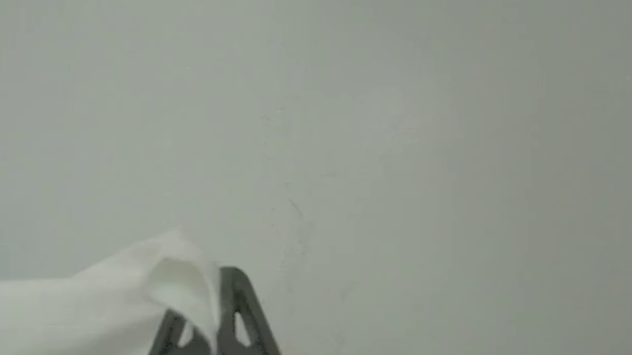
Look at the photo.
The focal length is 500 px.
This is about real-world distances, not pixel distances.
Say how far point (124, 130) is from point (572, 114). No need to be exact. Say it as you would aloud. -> Thirty-one centimetres
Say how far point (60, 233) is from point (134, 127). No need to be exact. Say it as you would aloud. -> Six centimetres
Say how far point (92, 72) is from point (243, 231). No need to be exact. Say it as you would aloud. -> Eleven centimetres
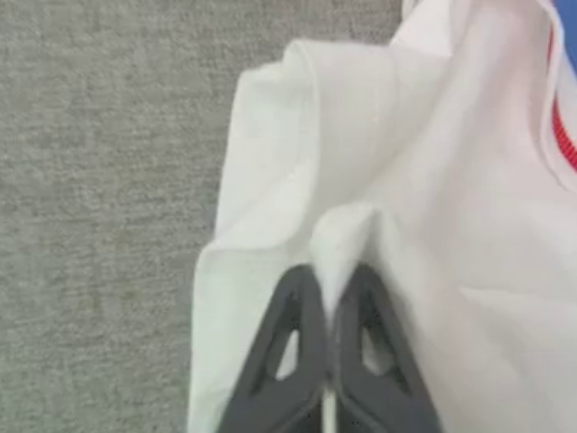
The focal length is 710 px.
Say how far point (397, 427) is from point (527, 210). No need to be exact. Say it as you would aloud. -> Eight centimetres
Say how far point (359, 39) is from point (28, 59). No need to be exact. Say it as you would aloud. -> Seven centimetres
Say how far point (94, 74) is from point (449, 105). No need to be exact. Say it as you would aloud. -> Seven centimetres
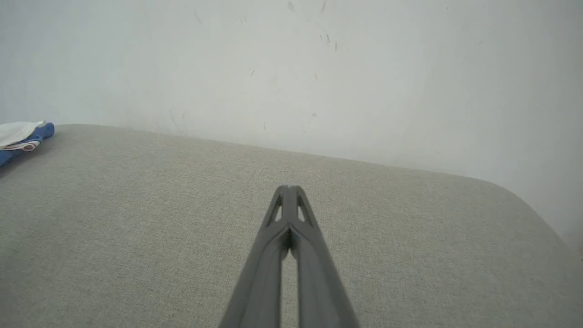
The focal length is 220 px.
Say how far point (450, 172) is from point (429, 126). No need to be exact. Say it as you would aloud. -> Fourteen centimetres
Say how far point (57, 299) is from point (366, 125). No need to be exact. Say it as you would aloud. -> Fifty-seven centimetres
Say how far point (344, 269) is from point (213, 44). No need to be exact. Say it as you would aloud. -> Fifty-two centimetres
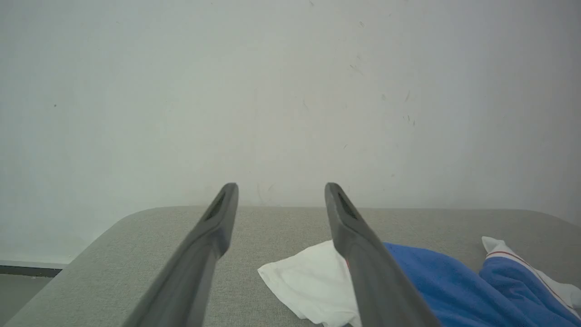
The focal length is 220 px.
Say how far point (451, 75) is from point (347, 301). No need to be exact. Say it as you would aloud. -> Sixty-one centimetres
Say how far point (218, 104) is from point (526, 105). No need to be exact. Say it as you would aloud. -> Eighty-five centimetres
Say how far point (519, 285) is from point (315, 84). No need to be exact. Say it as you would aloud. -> Fifty-two centimetres
